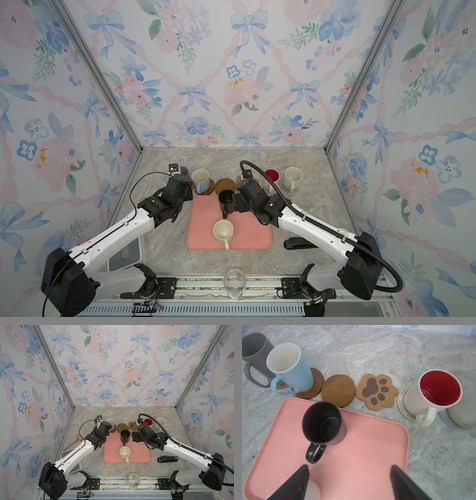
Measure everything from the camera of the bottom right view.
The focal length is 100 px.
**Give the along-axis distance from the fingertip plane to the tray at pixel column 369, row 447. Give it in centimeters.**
About 13.9 cm.

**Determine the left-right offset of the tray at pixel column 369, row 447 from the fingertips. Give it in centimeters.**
5.5 cm right.

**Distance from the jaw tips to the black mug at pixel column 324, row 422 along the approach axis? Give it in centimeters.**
About 18.7 cm.

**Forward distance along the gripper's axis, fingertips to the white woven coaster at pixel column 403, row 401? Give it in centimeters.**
About 21.2 cm.

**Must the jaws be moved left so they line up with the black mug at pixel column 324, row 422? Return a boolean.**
True

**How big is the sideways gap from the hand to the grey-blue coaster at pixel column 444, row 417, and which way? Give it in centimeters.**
25.8 cm right.

